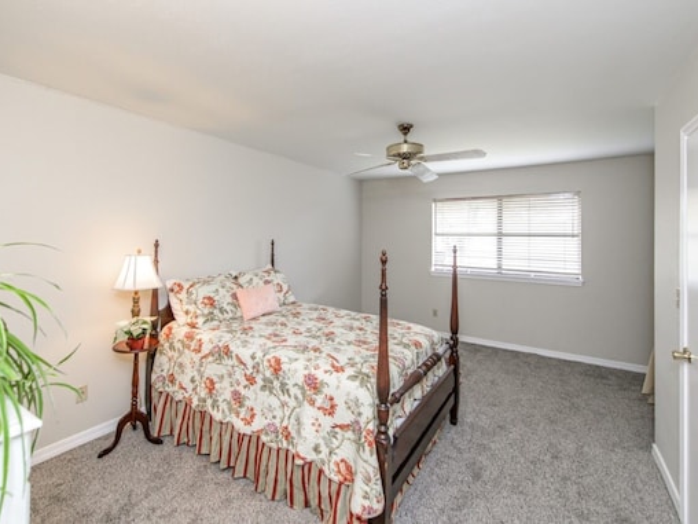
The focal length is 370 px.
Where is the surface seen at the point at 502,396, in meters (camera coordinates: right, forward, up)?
(1.42, 3.51, -1.26)

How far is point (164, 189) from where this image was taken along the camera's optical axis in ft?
9.81

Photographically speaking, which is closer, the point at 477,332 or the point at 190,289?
the point at 190,289

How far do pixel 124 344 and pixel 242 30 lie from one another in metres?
2.16

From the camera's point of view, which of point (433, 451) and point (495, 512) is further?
point (433, 451)

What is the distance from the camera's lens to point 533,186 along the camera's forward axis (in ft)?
15.4

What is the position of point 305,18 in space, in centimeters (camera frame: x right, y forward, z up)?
(-19, 159, 106)

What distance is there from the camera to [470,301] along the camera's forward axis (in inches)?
204

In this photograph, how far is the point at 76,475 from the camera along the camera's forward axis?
2.17 m

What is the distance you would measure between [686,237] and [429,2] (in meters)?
1.80

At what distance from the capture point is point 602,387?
3.78 m

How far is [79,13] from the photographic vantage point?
1.51 metres

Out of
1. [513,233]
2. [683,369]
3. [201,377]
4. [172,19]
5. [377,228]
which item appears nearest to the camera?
[172,19]

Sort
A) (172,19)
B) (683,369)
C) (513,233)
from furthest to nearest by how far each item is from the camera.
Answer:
(513,233) > (683,369) > (172,19)

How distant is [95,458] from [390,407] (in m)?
2.03

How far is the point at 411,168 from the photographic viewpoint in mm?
3035

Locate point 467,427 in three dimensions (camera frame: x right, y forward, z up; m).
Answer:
(0.93, 2.95, -1.31)

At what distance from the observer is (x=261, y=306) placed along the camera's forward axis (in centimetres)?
321

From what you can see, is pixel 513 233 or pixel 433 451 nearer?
pixel 433 451

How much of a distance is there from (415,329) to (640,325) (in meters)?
3.05

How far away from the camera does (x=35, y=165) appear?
2.25 meters

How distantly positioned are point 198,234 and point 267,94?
1.49 meters

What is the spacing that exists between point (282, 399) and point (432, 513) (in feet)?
3.35
